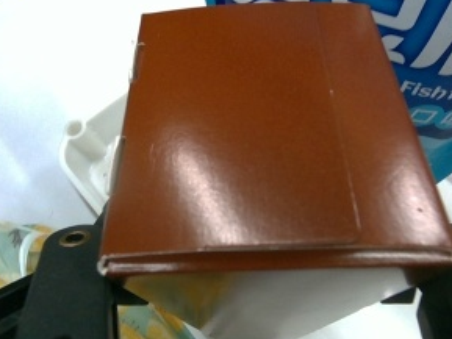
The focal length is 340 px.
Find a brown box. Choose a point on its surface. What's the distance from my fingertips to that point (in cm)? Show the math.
Where the fingertips would meet: at (260, 186), depth ≈ 11.2 cm
Brown box: at (277, 224), depth ≈ 6.1 cm
Forward = object depth - fingertip depth = 6.1 - 11.2 = -5.1 cm
Right of the fingertips ≈ -0.1 cm
Down from the fingertips ≈ 0.4 cm
Distance = √(forward² + right² + down²) = √((-5.1)² + (-0.1)² + 0.4²) = 5.1 cm
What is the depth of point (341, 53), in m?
0.084
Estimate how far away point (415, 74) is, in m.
0.134
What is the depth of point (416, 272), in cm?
6.3
